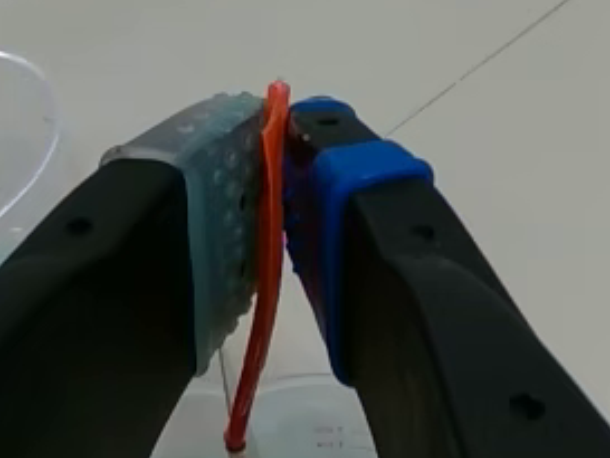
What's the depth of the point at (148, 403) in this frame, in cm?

10.0 centimetres

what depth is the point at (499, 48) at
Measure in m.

0.400 metres

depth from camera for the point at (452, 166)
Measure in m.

0.365 metres

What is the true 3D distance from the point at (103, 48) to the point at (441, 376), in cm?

37.6 centimetres

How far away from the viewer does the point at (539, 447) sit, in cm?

6.2 centimetres

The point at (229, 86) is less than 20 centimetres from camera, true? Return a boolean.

false

